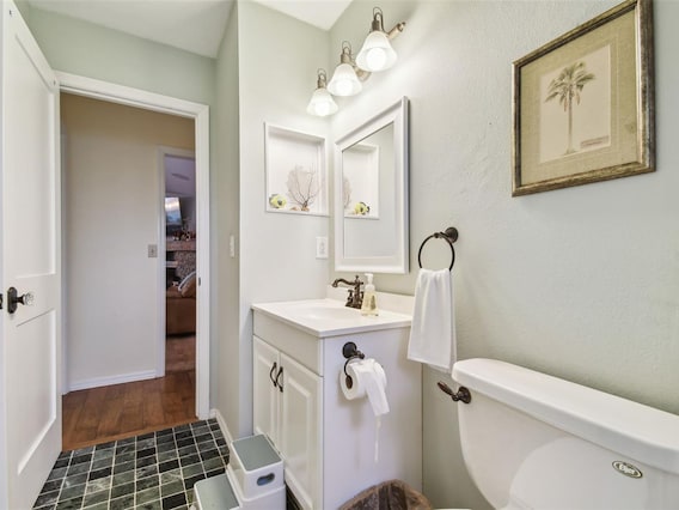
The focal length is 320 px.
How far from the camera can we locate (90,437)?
1.88 m

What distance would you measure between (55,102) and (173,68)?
2.41ft

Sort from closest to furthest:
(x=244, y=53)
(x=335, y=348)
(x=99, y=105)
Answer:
(x=335, y=348) → (x=244, y=53) → (x=99, y=105)

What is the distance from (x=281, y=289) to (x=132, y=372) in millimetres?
1881

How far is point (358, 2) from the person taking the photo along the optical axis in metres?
1.68

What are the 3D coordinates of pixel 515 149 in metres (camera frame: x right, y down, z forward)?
(0.53, -0.32, 0.97)

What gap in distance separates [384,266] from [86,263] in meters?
2.47

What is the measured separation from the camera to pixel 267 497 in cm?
125

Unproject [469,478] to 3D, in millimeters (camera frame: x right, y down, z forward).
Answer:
(442, 762, 1096)

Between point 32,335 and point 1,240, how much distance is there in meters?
0.51

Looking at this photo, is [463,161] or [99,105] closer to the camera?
[463,161]

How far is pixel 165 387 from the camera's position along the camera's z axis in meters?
2.61

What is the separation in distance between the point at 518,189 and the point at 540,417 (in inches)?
24.2

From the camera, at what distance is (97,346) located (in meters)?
2.56

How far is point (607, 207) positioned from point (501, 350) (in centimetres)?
49

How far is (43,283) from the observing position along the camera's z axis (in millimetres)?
1452

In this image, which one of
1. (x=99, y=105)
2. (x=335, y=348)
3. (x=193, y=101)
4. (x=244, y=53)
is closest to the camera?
(x=335, y=348)

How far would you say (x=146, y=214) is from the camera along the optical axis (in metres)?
2.74

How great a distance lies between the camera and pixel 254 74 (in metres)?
1.73

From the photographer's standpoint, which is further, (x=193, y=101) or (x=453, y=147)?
(x=193, y=101)

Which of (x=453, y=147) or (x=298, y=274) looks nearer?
(x=453, y=147)

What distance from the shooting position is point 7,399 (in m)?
1.10

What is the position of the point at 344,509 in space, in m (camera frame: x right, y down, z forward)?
(0.02, 0.85, 1.07)
